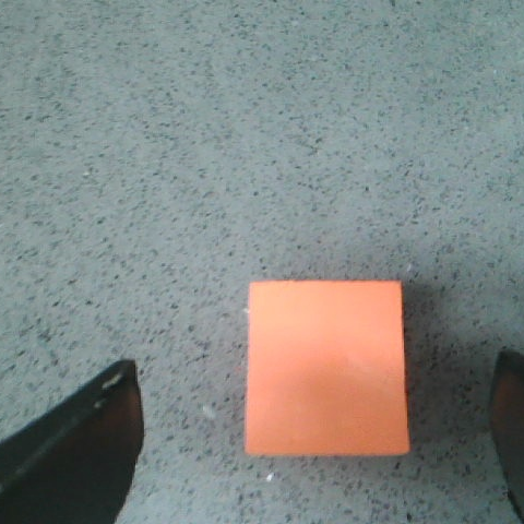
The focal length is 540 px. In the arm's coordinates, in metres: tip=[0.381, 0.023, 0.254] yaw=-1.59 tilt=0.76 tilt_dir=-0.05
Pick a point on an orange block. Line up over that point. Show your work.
Orange block: at (326, 382)
Where the gripper would land: (322, 428)
Error right in the picture ≈ 0.002 m
Error up in the picture ≈ 0.016 m
Picture right, in the arm's axes = (cos(yaw), sin(yaw)) = (cos(-1.59), sin(-1.59)) = (-0.019, -1.000)
Picture up, in the arm's axes = (-sin(yaw), cos(yaw)) = (1.000, -0.019)
Move = error right * picture right + error up * picture up = 0.002 * (-0.019, -1.000) + 0.016 * (1.000, -0.019) = (0.016, -0.002) m
New position = tip + move = (0.381, 0.023) + (0.016, -0.002) = (0.397, 0.021) m
Distance to move = sqrt(0.016^2 + (-0.002)^2) = 0.016 m
Already lined up (within 0.02 m)? 0.016 < 0.02, so yes
